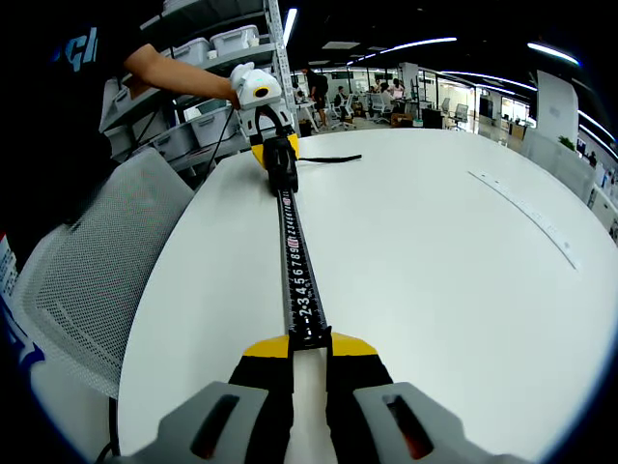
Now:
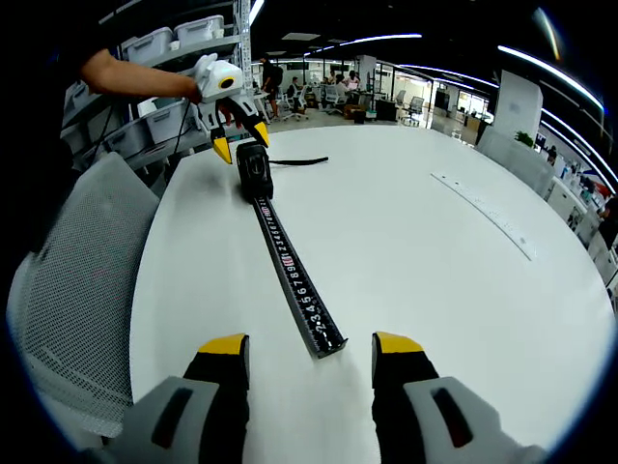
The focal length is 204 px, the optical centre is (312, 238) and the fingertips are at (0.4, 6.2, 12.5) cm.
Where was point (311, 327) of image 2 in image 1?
[294, 309]
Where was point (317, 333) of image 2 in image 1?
[298, 316]
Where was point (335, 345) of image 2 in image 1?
[315, 334]
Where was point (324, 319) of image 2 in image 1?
[313, 304]
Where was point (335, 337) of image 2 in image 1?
[319, 325]
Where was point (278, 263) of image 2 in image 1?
[283, 246]
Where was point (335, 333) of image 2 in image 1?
[320, 322]
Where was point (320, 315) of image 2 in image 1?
[309, 299]
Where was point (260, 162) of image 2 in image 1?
[283, 155]
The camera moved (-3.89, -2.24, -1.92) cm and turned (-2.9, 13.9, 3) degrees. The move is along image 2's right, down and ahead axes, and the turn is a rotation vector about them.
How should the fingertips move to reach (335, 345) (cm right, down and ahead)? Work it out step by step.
Same point in image 1: (315, 334)
Lens distortion: small
With the camera's turn undone = (315, 334) rotated by (2.9, -13.9, -3) degrees = (270, 325)
Shift in x = 270 − 335 = -65 px
Pixels from centre = 270 − 312 = -42 px
Depth = (focal length × move right − pixels from centre × move ahead) ÷ shift = (204 × (-3.89) − (-42) × (-1.92)) ÷ (-65) = (-793.56 − 80.64) ÷ (-65) = -874.2 ÷ (-65) = 13.4 cm
Right of the camera ≈ 1.7 cm
Down from the camera ≈ 7.7 cm
From the fingertips = (right, down, depth) − fingertips = (1.7, 7.7, 13.4) − (0.4, 6.2, 12.5) = (1.3, 1.5, 0.9) cm
Would closing now pinch that exact spot? maybe
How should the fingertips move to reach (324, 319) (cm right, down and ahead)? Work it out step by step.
Same point in image 1: (313, 304)
Lens distortion: small
With the camera's turn undone = (313, 304) rotated by (2.9, -13.9, -3) degrees = (266, 295)
Shift in x = 266 − 324 = -58 px
Pixels from centre = 266 − 312 = -46 px
Depth = (focal length × move right − pixels from centre × move ahead) ÷ shift = (204 × (-3.89) − (-46) × (-1.92)) ÷ (-58) = (-793.56 − 88.32) ÷ (-58) = -881.88 ÷ (-58) = 15.2 cm
Right of the camera ≈ 1.0 cm
Down from the camera ≈ 6.3 cm
From the fingertips = (right, down, depth) − fingertips = (1.0, 6.3, 15.2) − (0.4, 6.2, 12.5) = (0.6, 0.1, 2.7) cm
Would closing now pinch that exact spot? no
